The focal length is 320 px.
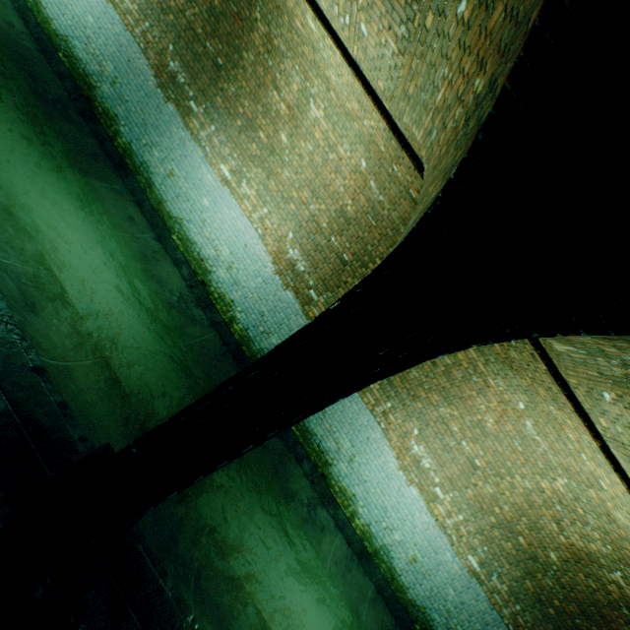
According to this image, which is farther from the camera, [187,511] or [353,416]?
[353,416]

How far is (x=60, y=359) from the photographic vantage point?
314 centimetres

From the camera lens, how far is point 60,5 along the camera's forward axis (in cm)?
725

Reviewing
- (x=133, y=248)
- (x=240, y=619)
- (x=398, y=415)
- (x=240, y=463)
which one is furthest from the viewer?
(x=398, y=415)

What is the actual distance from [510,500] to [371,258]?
18.4ft

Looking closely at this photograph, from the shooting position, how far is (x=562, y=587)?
6.32 metres

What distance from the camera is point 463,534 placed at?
6.71 m

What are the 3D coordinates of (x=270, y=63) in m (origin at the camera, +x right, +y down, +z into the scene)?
(-0.87, -4.89, 6.12)

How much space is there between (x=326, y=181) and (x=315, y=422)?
16.7 ft

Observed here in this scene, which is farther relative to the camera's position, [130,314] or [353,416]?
[353,416]

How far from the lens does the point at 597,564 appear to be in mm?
5750

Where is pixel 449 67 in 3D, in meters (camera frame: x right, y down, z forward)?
(1.07, -1.97, 2.51)

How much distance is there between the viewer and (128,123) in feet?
23.5

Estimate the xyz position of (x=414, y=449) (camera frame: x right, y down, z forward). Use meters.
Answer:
(2.14, 2.88, 6.76)

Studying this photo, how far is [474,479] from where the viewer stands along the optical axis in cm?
655

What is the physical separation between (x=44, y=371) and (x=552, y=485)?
7.70 meters

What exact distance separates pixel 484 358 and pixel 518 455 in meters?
2.09

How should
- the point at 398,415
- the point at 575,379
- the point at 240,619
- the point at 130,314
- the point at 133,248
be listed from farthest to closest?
the point at 398,415, the point at 133,248, the point at 130,314, the point at 575,379, the point at 240,619

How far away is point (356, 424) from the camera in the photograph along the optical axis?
22.5 feet

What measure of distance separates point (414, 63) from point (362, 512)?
7.76 metres

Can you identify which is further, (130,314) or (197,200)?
(197,200)

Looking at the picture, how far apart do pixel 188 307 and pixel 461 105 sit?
19.3ft

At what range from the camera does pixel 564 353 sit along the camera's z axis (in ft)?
11.2
